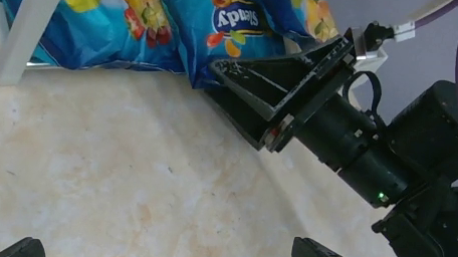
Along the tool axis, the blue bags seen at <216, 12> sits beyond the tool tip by 31 cm.
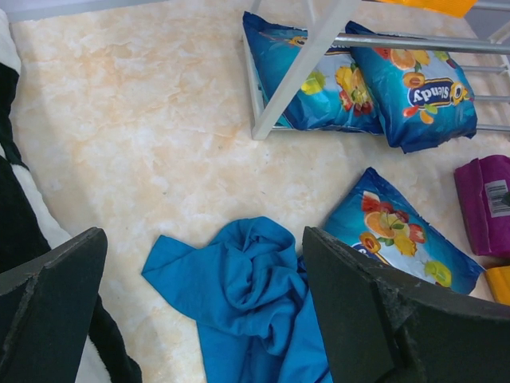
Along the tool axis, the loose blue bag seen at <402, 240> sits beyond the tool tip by 15 cm.
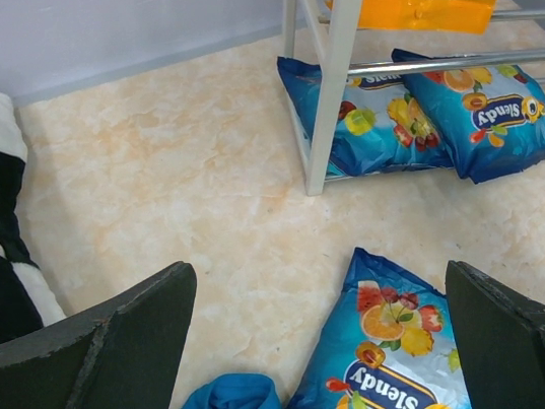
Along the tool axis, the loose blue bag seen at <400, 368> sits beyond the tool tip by 7 cm.
